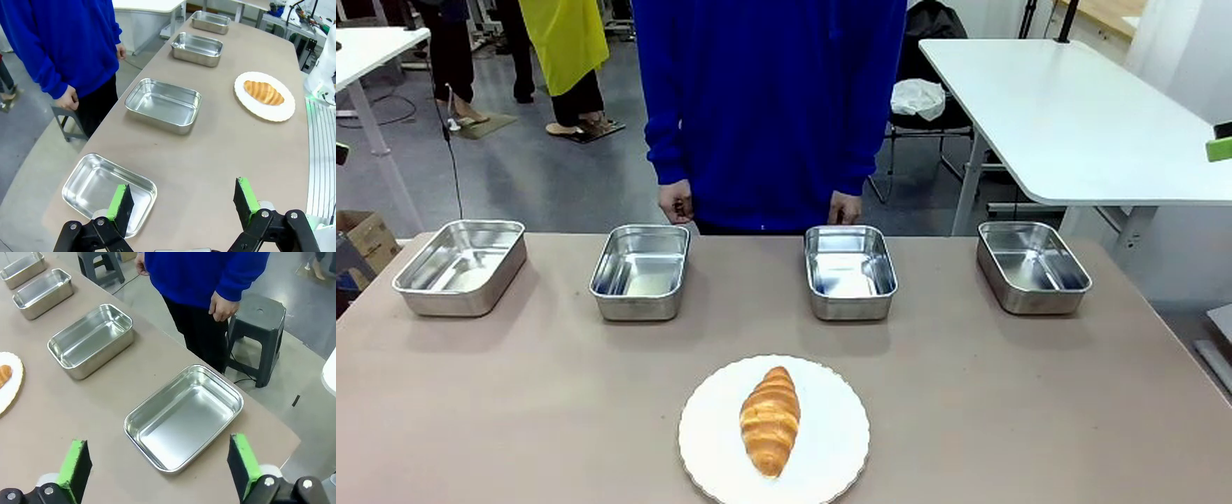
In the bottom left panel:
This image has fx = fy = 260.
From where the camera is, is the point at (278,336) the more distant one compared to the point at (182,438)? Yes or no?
Yes
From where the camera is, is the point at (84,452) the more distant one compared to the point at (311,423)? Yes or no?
No
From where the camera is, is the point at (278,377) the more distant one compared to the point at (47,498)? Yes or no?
Yes
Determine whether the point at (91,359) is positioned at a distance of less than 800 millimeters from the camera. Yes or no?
Yes
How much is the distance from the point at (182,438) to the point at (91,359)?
244 millimeters
